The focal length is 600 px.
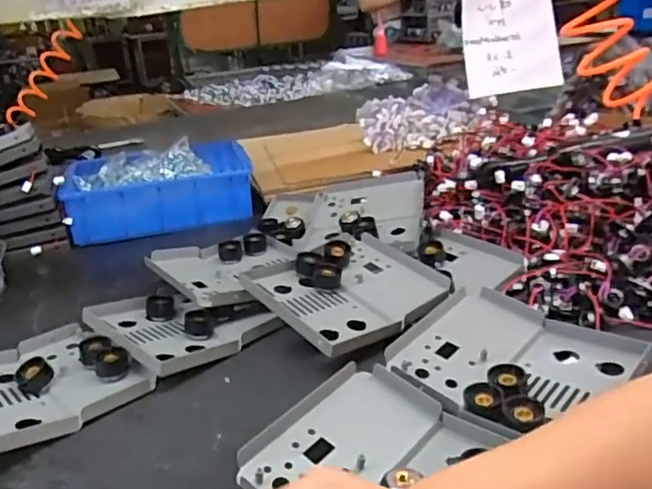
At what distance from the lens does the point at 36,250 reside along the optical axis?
0.857 meters

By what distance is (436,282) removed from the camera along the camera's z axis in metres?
0.647

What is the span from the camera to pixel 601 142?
79.2cm

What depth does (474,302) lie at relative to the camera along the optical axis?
610mm

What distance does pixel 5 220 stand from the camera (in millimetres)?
829

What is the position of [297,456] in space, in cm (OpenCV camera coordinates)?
(-2.1, 15.1, 43.4)

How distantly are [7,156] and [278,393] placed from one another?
0.560 m

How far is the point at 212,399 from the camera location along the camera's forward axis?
532mm

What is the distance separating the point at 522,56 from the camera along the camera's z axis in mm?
1010

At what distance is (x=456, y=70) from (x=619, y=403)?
2.186 m

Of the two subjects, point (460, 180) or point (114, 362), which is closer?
point (114, 362)

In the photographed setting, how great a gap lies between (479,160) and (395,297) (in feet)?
0.974

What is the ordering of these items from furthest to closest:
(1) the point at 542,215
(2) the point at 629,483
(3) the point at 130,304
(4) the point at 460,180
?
(4) the point at 460,180 > (1) the point at 542,215 > (3) the point at 130,304 > (2) the point at 629,483

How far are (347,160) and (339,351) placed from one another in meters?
0.587

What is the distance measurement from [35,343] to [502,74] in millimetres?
815

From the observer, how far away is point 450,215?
29.94 inches

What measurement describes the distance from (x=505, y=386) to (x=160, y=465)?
0.896 ft

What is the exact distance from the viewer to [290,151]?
45.86 inches

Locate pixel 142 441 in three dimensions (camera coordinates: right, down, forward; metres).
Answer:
(-0.149, 0.159, 0.485)

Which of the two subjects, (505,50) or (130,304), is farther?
(505,50)

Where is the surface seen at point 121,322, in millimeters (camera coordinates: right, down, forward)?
(-220, 84, 635)

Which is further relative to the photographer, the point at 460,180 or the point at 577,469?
the point at 460,180

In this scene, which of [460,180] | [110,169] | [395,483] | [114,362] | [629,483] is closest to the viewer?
[629,483]
